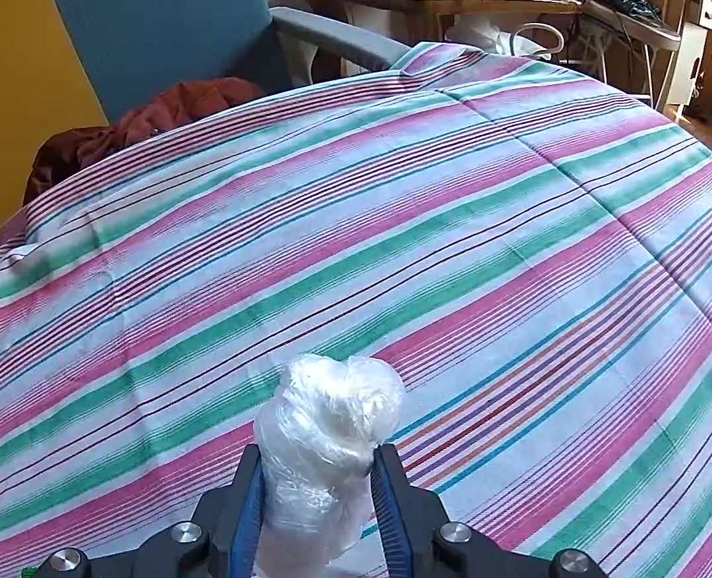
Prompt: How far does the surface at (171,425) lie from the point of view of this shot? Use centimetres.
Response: roughly 18.1 cm

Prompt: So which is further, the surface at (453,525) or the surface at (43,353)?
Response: the surface at (43,353)

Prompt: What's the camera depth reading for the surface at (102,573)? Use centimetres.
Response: roughly 5.5 cm

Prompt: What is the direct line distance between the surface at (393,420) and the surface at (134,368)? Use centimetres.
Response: roughly 16.5 cm

